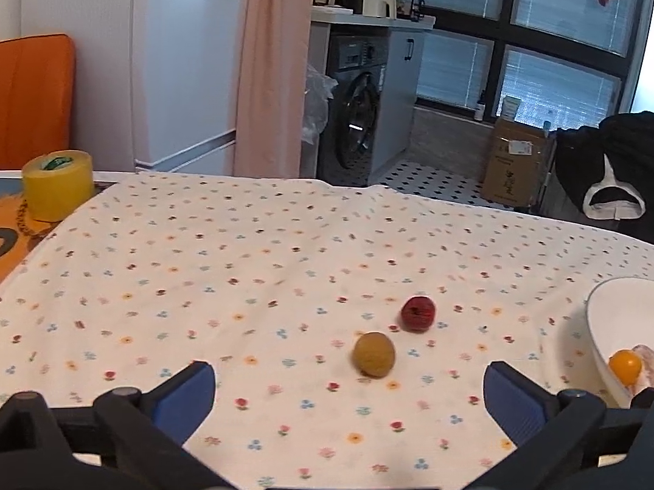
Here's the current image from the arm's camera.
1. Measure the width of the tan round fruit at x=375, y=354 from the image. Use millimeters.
27 mm
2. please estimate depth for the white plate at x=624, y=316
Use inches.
12.8 in
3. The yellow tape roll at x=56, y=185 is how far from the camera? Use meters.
0.370 m
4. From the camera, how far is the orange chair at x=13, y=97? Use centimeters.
76.4 cm
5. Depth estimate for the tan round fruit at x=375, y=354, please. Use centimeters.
26.7 cm
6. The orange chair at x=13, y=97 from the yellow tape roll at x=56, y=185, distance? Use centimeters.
68.9 cm
